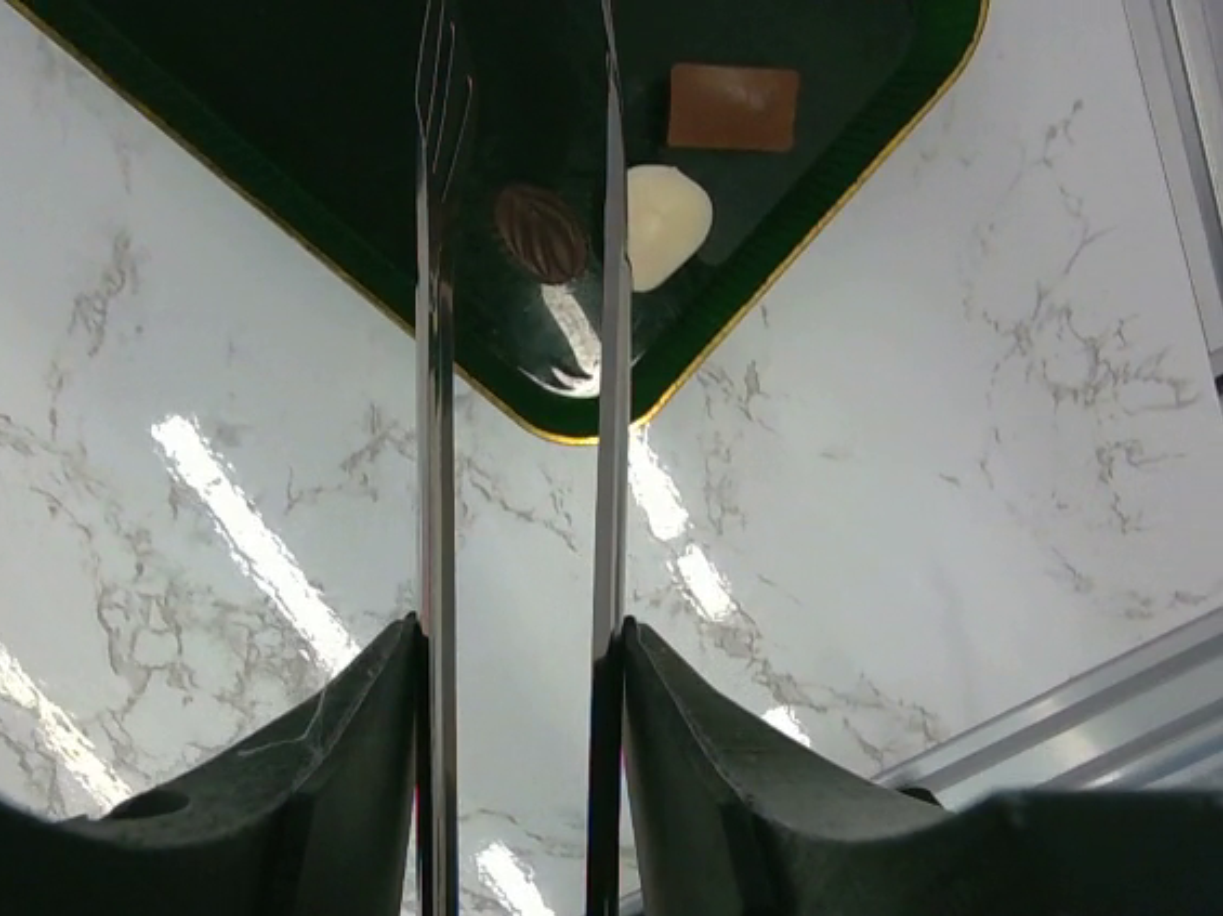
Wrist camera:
longest dimension the brown chocolate near (741,109)
Use centimeters.
3.5

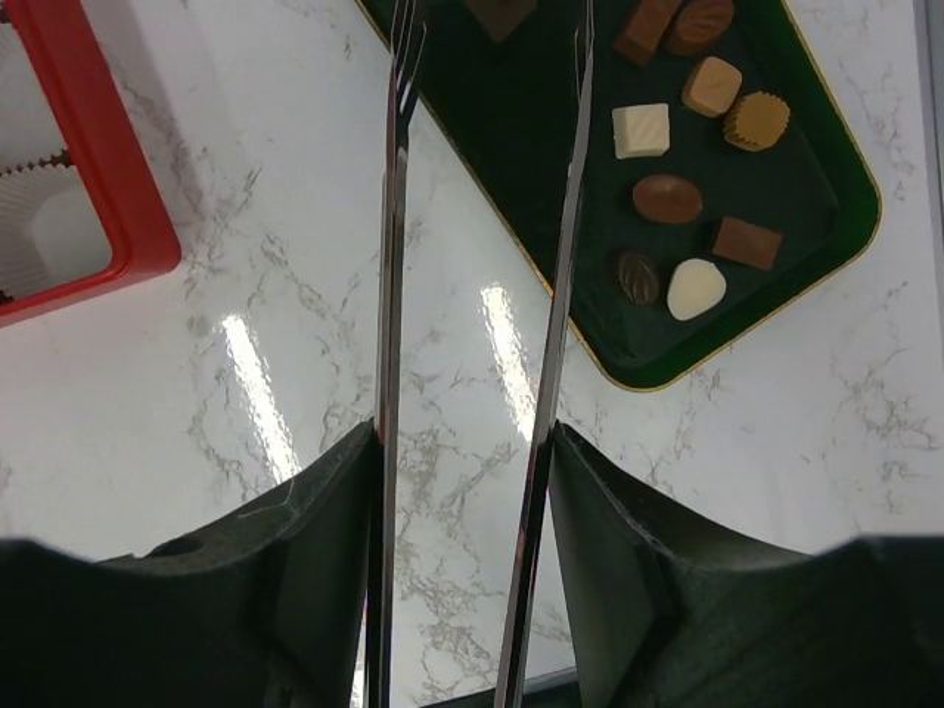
longest dimension the dark brown chocolate near (664,198)
Use centimeters.
3.6

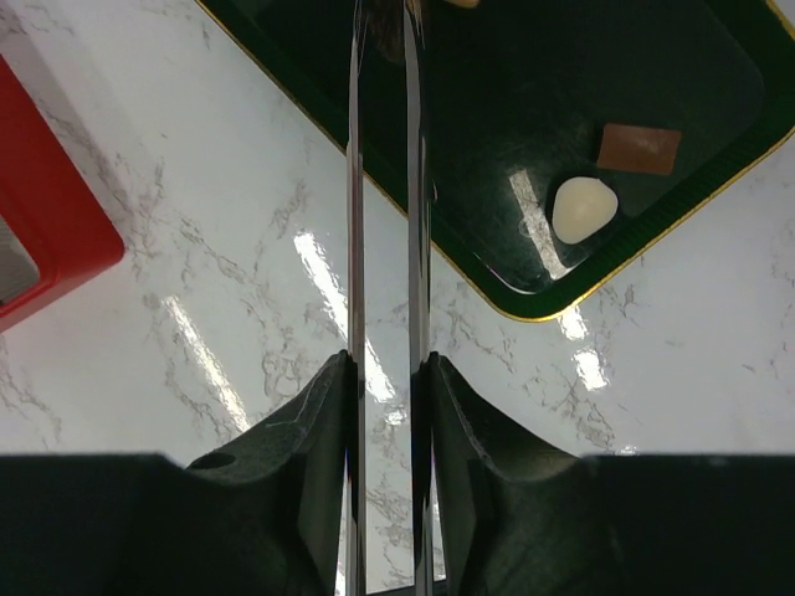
longest dimension the chocolate near (639,149)
Use centimeters.
3.5

